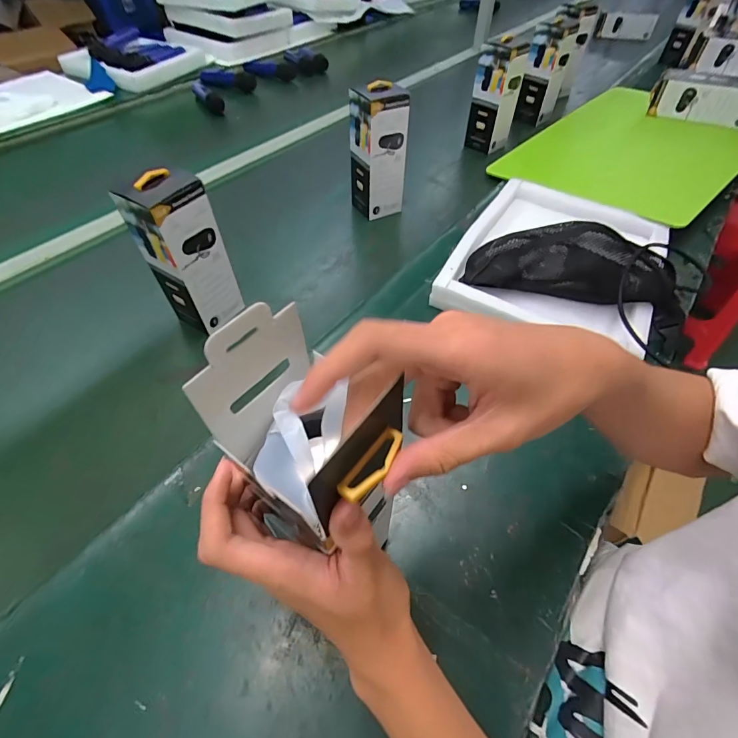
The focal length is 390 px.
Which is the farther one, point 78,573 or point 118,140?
point 118,140

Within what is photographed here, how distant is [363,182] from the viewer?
73.0 cm

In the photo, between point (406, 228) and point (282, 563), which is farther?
point (406, 228)

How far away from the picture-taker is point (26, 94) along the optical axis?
1227 mm

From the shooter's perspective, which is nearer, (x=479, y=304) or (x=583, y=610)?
(x=583, y=610)

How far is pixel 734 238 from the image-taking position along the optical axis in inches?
50.72

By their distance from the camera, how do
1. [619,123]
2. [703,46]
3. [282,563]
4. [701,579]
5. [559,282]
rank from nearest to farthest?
[282,563] < [701,579] < [559,282] < [619,123] < [703,46]

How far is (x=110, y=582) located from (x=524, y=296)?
23.76 inches

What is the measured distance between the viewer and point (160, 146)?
121.2 centimetres

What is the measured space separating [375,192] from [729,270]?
134.7 centimetres

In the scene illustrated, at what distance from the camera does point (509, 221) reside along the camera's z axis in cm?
72.5

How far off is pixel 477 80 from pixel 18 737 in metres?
1.20

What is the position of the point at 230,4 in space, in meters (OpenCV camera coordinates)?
(-0.525, -1.383, 1.497)

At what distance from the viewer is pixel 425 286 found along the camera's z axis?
2.078 ft

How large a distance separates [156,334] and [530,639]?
59.8 centimetres

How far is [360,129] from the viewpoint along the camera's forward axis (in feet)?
2.20

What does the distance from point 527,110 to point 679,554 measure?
1138 mm

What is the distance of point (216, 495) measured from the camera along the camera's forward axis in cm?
23.0

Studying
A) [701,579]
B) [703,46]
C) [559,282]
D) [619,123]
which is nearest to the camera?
[701,579]

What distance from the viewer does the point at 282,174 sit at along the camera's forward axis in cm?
94.3

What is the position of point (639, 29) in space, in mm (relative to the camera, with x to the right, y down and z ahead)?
(1223, -1533, 1779)

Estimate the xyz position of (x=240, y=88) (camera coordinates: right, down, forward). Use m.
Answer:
(-0.416, -0.903, 1.270)

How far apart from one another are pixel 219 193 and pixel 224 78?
2.005ft
